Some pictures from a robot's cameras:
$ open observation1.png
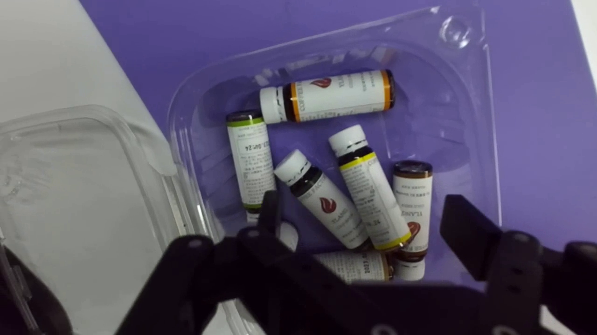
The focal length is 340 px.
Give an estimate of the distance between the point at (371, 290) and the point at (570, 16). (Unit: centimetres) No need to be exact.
They're about 22 centimetres apart.
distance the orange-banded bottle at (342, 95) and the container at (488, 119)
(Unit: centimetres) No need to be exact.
Straight line: 10 centimetres.
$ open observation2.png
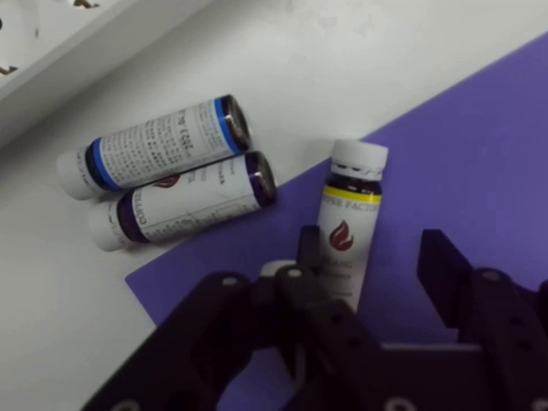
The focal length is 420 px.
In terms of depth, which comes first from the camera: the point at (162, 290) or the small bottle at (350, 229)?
The closer one is the small bottle at (350, 229).
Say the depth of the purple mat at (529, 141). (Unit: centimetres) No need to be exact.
Around 17 centimetres.
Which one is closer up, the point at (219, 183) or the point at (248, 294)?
The point at (248, 294) is in front.
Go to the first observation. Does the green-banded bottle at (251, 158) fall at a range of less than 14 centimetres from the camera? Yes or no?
No.
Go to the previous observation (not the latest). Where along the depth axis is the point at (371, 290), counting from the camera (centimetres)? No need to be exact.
Around 9 centimetres.
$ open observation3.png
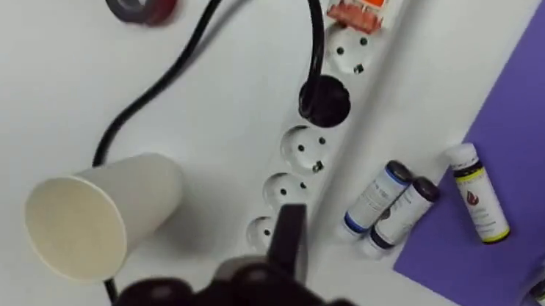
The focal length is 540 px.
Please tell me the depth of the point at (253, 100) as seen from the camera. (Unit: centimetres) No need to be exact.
About 45 centimetres from the camera.
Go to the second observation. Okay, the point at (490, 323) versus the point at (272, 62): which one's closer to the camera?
The nearer one is the point at (490, 323).
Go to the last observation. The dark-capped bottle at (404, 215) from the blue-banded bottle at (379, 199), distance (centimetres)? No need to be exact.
It comes to 2 centimetres.
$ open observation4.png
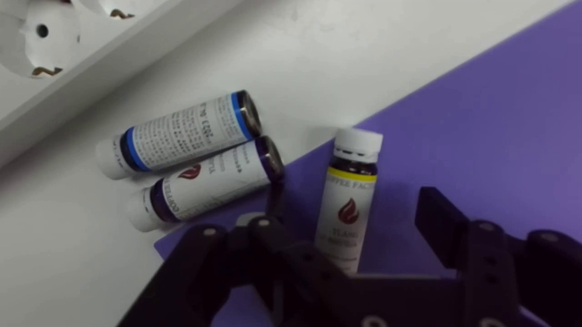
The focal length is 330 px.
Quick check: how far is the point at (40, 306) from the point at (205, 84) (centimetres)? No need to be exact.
Roughly 17 centimetres.
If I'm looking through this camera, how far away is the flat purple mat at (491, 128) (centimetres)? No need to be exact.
17 centimetres, roughly.
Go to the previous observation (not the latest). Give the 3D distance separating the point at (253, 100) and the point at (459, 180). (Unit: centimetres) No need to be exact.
18 centimetres
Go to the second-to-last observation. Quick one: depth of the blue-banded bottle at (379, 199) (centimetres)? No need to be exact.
Maybe 41 centimetres.
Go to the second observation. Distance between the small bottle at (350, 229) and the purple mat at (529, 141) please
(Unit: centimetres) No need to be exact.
Straight line: 9 centimetres.
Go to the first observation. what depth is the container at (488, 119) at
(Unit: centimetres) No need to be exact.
The camera is 22 centimetres from the container at (488, 119).
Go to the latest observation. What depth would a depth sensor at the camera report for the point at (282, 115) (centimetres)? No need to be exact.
Somewhere near 17 centimetres.
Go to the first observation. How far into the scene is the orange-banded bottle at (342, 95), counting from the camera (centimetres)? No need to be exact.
Depth: 19 centimetres.
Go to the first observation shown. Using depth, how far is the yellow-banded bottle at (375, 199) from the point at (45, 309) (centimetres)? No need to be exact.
It comes to 27 centimetres.
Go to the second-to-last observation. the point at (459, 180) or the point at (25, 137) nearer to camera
The point at (459, 180) is nearer.
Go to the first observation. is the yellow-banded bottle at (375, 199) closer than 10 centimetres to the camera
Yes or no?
No.
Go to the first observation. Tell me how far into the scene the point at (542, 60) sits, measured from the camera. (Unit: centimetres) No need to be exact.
21 centimetres.
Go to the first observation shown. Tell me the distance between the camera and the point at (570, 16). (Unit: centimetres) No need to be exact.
Somewhere near 20 centimetres.
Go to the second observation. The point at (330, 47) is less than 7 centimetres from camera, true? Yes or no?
No.
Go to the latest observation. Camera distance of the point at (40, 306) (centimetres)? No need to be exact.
The depth is 20 centimetres.
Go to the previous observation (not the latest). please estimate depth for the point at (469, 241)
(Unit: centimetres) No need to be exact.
About 42 centimetres from the camera.
